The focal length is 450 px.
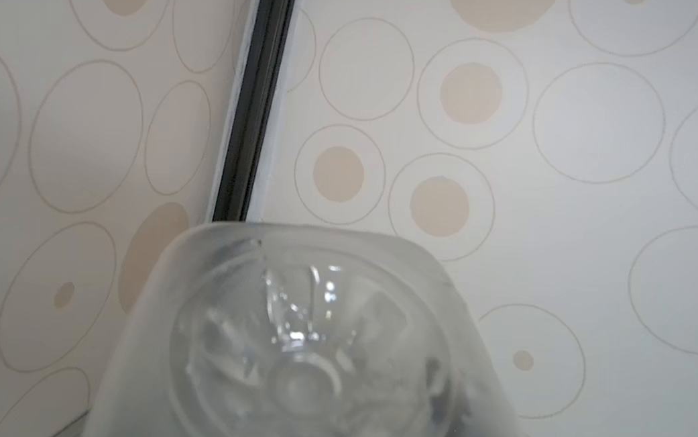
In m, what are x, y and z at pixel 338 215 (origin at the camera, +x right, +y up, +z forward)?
(-0.015, 0.005, 0.511)

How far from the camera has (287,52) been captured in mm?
494

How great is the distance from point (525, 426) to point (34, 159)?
490mm

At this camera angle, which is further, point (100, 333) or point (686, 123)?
point (686, 123)

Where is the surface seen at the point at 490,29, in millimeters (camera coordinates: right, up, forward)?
(139, 177, 446)

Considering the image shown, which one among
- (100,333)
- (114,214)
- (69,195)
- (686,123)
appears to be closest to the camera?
(69,195)

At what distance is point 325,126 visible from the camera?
1.631ft

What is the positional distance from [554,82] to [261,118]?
30.1cm

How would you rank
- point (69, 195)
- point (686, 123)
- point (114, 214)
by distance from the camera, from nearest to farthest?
point (69, 195) < point (114, 214) < point (686, 123)

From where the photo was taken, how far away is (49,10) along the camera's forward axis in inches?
9.11

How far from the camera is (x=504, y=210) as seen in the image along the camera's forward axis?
47.1 cm

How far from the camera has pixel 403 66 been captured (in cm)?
46.9

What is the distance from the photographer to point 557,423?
493 mm

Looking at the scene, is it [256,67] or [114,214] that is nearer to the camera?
[114,214]

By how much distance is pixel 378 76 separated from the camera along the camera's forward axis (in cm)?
47.6

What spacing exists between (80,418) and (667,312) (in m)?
0.525

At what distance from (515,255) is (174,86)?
35.9 cm

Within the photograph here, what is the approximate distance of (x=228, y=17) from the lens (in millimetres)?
421

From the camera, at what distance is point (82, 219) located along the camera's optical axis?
315 millimetres

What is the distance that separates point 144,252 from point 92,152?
0.130 meters

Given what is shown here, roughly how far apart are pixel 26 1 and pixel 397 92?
34.5cm

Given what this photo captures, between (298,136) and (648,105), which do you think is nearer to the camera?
(648,105)

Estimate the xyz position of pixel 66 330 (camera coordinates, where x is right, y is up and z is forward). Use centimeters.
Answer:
(-22.0, -8.1, 34.0)
